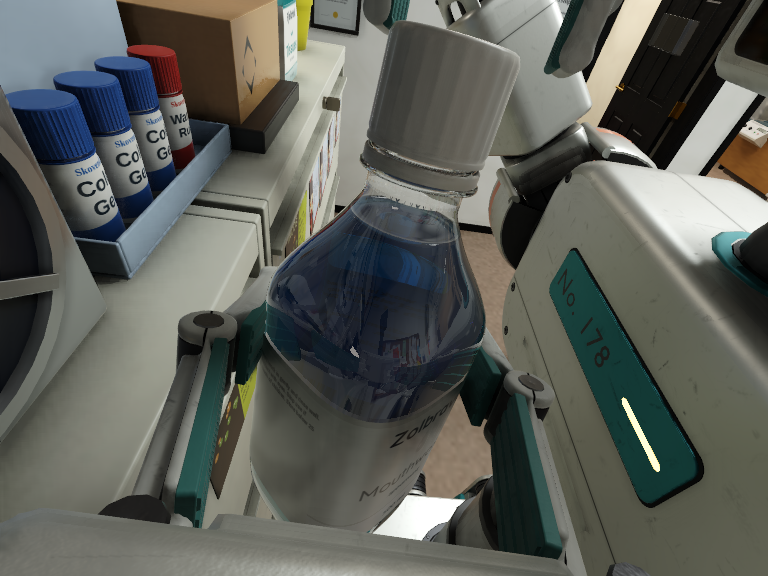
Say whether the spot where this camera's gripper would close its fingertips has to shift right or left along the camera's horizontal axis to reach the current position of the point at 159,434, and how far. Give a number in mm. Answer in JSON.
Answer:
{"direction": "left", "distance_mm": 43}

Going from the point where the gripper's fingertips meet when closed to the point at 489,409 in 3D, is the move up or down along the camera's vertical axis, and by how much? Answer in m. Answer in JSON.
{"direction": "down", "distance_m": 0.029}

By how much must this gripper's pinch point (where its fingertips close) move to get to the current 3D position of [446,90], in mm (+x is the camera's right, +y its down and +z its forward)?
(22, -66, -77)

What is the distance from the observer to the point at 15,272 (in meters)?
0.194

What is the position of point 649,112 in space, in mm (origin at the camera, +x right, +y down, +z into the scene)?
(1794, -1186, 2583)

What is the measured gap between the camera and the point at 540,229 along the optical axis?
43.7 cm

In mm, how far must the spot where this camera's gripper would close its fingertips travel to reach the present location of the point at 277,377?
48

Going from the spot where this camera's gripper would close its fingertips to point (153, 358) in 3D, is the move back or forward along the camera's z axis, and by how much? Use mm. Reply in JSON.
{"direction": "forward", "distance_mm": 82}

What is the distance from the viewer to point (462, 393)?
0.506ft

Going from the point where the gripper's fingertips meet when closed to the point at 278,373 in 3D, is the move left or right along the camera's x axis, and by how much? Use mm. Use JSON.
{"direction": "left", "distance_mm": 32}

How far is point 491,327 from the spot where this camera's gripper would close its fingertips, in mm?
2087

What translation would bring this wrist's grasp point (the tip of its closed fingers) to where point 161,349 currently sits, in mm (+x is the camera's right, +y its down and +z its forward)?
(-145, 25, 88)

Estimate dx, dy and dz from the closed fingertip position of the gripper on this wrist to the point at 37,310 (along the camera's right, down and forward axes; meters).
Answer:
(-0.183, -0.004, 0.038)

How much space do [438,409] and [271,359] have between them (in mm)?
64

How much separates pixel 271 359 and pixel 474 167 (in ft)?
0.313

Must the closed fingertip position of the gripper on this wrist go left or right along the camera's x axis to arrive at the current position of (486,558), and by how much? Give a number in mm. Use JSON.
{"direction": "right", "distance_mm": 22}

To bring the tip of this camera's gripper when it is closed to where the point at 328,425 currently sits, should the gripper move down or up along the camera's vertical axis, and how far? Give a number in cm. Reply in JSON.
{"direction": "down", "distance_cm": 2.8}

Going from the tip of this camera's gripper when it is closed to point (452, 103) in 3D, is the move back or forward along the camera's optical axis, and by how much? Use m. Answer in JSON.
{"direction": "back", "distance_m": 0.076}

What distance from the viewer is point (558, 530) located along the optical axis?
3.11 inches

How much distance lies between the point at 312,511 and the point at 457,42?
0.164 m
